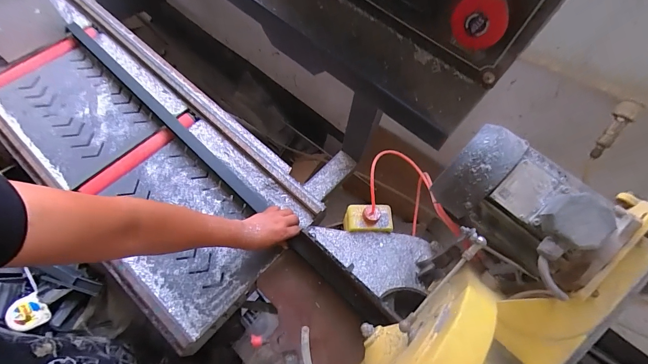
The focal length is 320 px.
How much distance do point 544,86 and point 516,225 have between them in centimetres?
41.0

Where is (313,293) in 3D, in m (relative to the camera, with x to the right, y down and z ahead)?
(-0.023, 0.230, 0.667)

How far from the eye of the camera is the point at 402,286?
2.100 feet

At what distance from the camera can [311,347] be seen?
62.3 cm

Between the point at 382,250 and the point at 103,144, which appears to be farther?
the point at 103,144

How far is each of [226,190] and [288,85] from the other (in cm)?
81.9

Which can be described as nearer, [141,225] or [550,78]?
[141,225]

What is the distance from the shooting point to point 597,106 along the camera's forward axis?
0.624 m

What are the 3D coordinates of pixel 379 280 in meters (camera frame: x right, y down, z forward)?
(0.113, 0.200, 0.653)

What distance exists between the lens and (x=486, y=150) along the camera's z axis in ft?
1.451

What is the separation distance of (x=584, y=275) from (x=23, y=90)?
1.261 meters

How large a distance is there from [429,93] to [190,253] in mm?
594

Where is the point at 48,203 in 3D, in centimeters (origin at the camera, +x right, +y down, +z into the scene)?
(-26.2, 2.1, 30.8)

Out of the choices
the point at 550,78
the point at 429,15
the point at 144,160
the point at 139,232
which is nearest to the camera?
the point at 429,15

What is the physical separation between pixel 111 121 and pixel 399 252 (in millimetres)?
780

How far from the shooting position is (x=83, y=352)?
1.833 ft

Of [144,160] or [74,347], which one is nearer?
[74,347]

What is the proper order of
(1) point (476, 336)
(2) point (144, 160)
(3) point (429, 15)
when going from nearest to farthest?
(3) point (429, 15), (1) point (476, 336), (2) point (144, 160)

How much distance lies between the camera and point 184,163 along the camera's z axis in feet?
2.591

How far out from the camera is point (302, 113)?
57.40 inches

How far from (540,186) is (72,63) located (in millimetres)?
1170

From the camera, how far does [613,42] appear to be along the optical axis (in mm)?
550

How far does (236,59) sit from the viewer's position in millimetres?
1584
